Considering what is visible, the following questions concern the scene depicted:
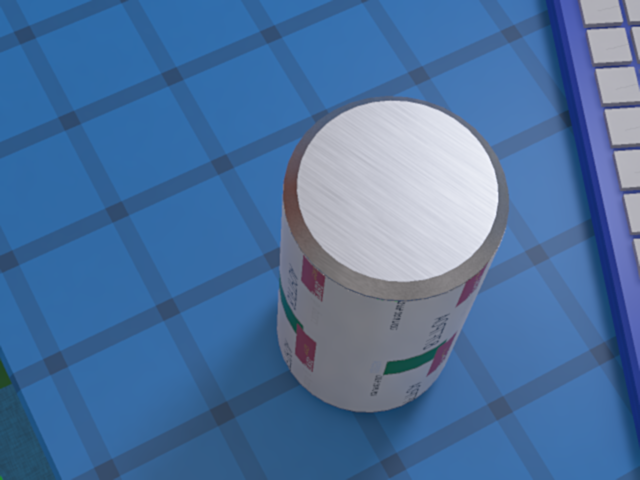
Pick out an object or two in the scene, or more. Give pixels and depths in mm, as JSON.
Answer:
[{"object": "can", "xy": [384, 248], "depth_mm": 337}]

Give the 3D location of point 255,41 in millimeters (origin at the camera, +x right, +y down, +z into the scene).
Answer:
(-27, -84, 507)

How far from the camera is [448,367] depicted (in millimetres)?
452

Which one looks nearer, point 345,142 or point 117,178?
point 345,142

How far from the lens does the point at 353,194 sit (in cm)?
34.4

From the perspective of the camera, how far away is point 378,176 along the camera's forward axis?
34.7 centimetres

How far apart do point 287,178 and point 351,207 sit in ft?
0.070

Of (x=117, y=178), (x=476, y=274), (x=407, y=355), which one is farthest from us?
(x=117, y=178)

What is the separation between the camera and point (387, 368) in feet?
1.287

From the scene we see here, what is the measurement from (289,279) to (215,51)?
16.3 centimetres

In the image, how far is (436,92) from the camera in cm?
50.1

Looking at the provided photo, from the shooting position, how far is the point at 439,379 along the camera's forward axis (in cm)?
45.0

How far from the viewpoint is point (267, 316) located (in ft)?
1.500

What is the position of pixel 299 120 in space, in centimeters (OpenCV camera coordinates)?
(-0.8, -4.9, 49.3)

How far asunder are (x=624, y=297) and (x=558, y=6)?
132 millimetres

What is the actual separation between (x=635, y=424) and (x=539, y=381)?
38 mm

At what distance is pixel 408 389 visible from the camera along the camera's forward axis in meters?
0.423

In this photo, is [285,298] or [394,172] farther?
[285,298]
